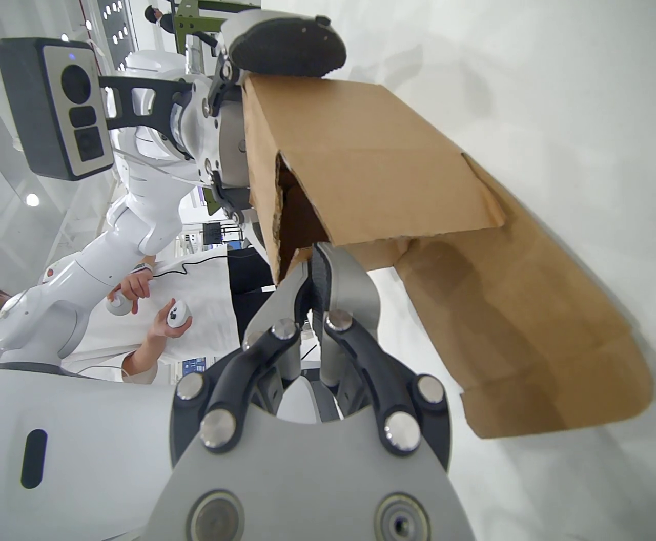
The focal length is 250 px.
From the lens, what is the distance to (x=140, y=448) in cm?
32.7

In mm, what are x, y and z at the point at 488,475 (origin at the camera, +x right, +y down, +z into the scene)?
(81, 108, 106)

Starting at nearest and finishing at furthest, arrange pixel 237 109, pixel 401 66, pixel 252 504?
pixel 252 504
pixel 401 66
pixel 237 109

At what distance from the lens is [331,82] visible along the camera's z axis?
0.124 meters

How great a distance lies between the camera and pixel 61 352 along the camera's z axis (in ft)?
1.357

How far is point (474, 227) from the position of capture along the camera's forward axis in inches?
3.25

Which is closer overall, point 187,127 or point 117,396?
point 187,127

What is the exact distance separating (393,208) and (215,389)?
2.92 inches

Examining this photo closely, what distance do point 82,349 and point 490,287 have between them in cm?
96.3

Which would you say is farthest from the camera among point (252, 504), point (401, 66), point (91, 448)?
point (91, 448)

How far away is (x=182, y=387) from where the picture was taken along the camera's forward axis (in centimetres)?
6.4

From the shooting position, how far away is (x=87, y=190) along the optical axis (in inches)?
192.57

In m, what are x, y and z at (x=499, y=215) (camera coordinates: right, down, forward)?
(0.065, -0.015, 0.087)

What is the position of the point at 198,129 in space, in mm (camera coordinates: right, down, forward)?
(-91, -91, 173)

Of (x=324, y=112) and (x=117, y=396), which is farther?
(x=117, y=396)

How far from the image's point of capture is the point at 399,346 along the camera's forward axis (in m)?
0.169

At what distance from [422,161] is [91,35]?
792.8 centimetres

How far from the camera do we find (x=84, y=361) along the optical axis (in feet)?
2.049

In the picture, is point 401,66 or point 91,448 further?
point 91,448

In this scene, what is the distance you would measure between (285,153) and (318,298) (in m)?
0.058

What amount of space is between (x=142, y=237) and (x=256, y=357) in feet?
1.640

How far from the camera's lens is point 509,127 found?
0.081m

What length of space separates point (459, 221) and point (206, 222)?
599.6 cm
